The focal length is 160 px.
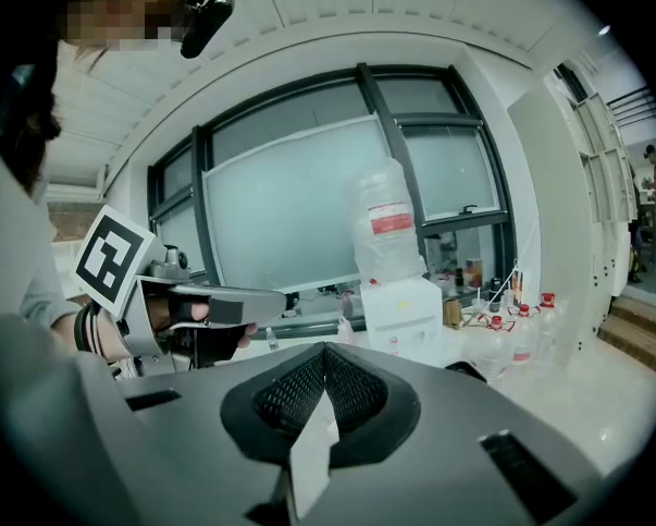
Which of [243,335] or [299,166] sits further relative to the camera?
[299,166]

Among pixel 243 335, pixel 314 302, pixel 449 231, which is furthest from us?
pixel 314 302

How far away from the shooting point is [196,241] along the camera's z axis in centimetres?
137.6

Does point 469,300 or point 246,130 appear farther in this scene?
point 246,130

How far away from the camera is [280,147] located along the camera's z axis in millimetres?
1165

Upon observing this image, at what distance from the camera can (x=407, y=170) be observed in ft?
3.304

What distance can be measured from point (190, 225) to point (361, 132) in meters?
1.807

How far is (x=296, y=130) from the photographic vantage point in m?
1.182

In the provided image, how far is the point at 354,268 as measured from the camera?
1.220 m

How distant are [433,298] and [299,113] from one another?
1713 mm

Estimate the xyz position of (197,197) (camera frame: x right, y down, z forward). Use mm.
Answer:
(-1190, -599, 1207)

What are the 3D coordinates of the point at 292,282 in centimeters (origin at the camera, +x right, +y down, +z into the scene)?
(-29.0, 15.8, 130.2)

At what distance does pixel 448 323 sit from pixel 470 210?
0.834m

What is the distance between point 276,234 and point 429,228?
1.139 meters

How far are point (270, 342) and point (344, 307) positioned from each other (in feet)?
2.148

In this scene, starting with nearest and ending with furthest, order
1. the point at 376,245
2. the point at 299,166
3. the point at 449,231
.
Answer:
the point at 376,245 → the point at 449,231 → the point at 299,166

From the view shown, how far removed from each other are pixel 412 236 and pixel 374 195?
0.706 feet

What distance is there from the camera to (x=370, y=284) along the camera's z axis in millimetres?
687

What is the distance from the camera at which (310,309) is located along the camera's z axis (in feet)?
4.686

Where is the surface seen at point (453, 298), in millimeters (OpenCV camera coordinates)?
(811, 232, 903)

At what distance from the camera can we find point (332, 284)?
1.250 metres

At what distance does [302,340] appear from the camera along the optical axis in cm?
123.6

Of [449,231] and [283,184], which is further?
[283,184]
